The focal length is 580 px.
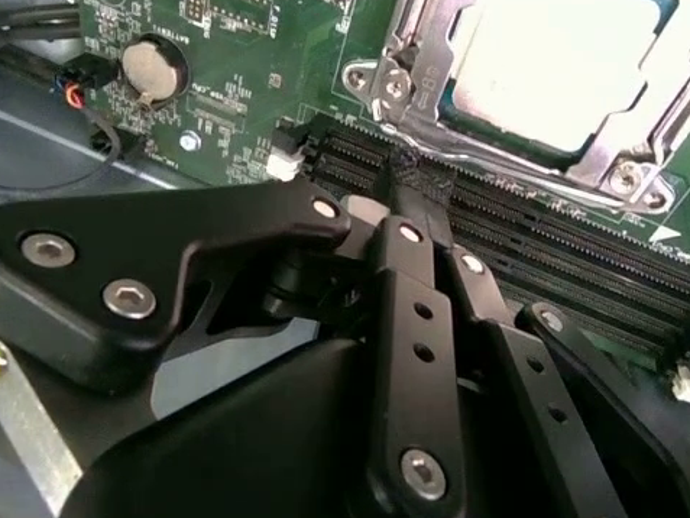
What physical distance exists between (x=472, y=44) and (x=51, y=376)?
0.123 m

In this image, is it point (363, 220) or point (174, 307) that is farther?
point (363, 220)

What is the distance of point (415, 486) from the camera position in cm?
6.2

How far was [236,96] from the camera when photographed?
0.615ft

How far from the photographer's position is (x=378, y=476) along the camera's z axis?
0.200 ft

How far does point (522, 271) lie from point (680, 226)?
4.9 centimetres

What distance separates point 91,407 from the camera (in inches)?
2.75

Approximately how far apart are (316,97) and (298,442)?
0.131 meters

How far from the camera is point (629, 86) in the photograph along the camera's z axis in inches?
5.51

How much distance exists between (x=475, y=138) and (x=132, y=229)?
0.111m

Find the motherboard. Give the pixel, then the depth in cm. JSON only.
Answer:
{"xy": [249, 19], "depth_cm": 16.9}

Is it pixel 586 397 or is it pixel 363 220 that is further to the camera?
pixel 363 220

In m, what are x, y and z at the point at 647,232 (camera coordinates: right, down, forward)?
(0.091, -0.008, 0.170)

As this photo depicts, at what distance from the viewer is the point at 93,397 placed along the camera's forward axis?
7.1cm

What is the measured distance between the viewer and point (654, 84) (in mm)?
138

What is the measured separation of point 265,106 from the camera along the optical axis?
0.611 feet

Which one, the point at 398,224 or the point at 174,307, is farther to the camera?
the point at 398,224

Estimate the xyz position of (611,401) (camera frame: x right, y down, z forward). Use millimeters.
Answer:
(48, 25, 102)
